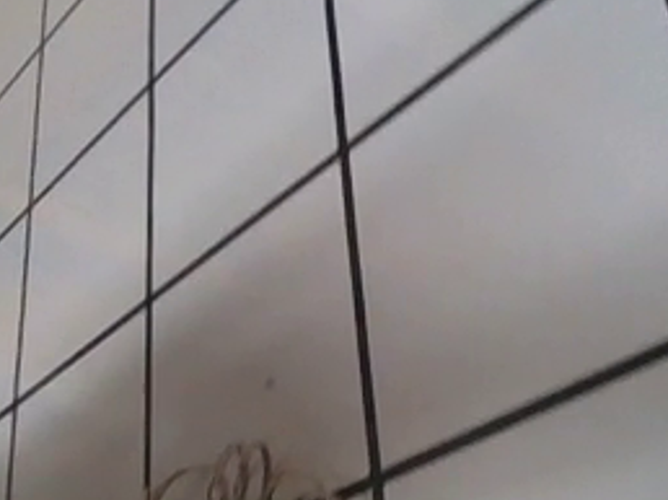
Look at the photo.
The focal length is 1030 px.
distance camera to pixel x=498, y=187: 24.6 cm
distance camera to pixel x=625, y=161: 22.0 cm
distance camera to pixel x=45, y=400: 39.3 cm
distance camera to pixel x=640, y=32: 23.0 cm
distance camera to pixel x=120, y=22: 45.6 cm
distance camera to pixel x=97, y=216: 41.1 cm
